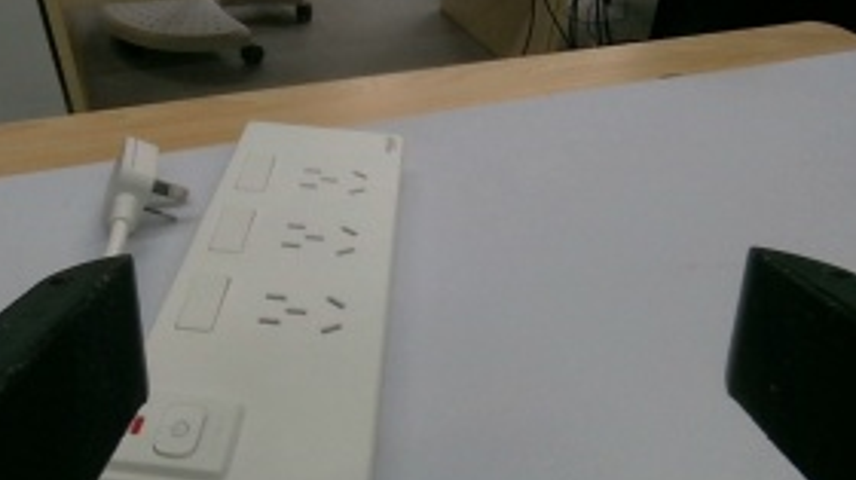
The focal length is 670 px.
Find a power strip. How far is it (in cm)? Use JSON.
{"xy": [243, 460], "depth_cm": 20.6}
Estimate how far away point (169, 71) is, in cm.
176.1
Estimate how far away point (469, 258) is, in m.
0.32
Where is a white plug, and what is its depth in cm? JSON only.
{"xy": [139, 194], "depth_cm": 30.8}
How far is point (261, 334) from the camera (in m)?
0.24
